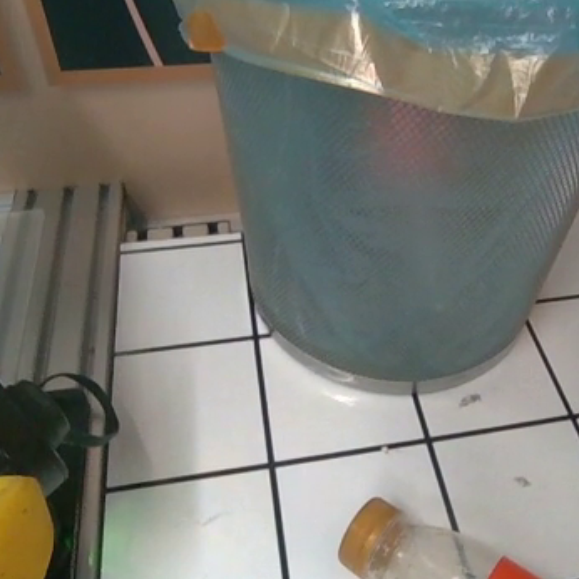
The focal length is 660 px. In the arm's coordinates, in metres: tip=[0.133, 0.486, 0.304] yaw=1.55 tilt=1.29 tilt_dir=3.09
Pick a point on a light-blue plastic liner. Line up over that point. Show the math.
Light-blue plastic liner: at (539, 0)
Going straight down, the gripper lands: below the image
Gap right in the image ≈ 0.062 m
Gap up in the image ≈ 0.180 m
Image right, in the arm's axes = (cos(yaw), sin(yaw)) = (cos(1.55), sin(1.55)) = (0.021, 1.000)
Image up, in the arm's axes = (-sin(yaw), cos(yaw)) = (-1.000, 0.021)
Move = gap right × image right + gap up × image up = 0.062 × (0.021, 1.000) + 0.180 × (-1.000, 0.021) = (-0.179, 0.066) m
New position = tip + move = (0.133, 0.486) + (-0.179, 0.066) = (-0.046, 0.552) m
Length of the move = √((-0.179)² + 0.066²) = 0.191 m
Already lined up (within 0.02 m)? 0.191 ≥ 0.02, so no
